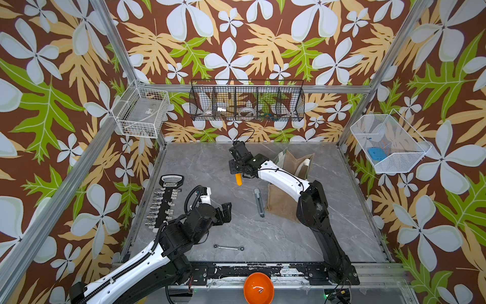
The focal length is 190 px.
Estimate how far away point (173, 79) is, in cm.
92.0
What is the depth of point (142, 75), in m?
0.91
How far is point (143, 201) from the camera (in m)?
1.02
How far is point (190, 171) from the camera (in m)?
1.09
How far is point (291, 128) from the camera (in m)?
1.18
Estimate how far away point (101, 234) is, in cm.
71.7
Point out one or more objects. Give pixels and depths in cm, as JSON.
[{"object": "black base rail", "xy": [217, 273], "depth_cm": 76.2}, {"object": "orange bowl", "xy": [258, 288], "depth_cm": 72.0}, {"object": "white wire basket", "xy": [140, 112], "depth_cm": 86.1}, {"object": "black socket set rail", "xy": [160, 207], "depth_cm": 93.3}, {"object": "small silver wrench", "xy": [240, 248], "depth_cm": 82.1}, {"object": "blue object in basket", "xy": [376, 153], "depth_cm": 82.4}]
